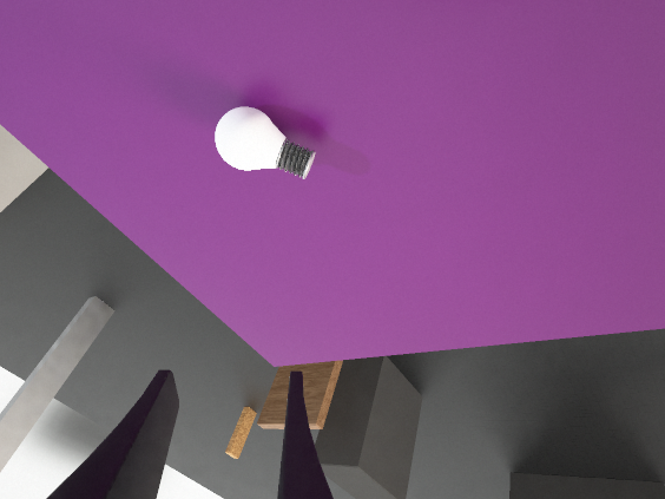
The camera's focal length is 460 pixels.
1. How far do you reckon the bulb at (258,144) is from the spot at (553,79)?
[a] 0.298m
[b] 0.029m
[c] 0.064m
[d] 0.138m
d
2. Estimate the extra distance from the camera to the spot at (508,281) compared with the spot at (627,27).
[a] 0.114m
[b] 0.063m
a
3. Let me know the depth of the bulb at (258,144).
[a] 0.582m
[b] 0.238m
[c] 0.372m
b
